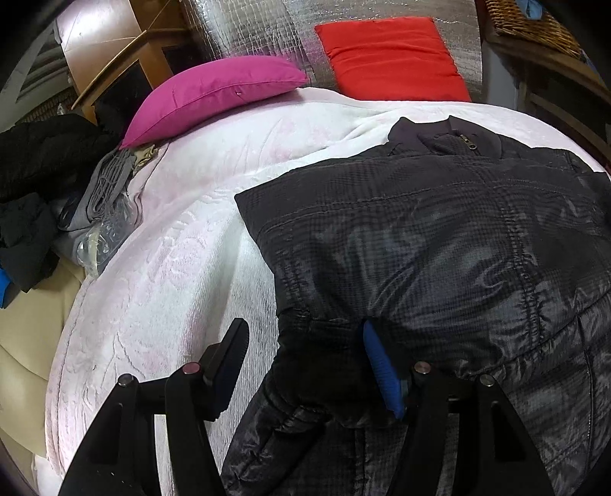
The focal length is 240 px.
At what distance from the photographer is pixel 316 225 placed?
0.464 feet

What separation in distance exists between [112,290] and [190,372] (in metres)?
0.325

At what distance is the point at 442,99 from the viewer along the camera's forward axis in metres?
0.426

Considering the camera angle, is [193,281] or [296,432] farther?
[193,281]

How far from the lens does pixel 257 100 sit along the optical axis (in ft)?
1.152

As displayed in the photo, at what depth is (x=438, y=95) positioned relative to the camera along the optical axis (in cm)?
42.5

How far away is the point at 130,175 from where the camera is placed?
0.380 metres

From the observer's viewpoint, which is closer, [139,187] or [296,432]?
[296,432]

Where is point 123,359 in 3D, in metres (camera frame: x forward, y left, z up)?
(0.177, 0.192, -0.104)

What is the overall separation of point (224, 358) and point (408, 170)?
0.529 feet

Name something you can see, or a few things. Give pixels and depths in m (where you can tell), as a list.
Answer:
- white-pink blanket (172, 267): 0.239 m
- black quilted jacket (439, 237): 0.114 m
- magenta pillow (214, 91): 0.300 m
- red cushion (389, 57)
- wicker basket (533, 33)
- silver foil board (260, 26)

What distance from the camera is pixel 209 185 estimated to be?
382 mm

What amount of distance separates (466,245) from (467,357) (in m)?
0.059

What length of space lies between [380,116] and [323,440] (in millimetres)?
466

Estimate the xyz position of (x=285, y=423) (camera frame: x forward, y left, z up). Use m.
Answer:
(0.102, 0.010, -0.085)

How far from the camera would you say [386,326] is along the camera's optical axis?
0.350ft

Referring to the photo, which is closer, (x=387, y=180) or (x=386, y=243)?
(x=386, y=243)

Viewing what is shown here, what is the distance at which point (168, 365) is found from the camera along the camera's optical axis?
0.521ft
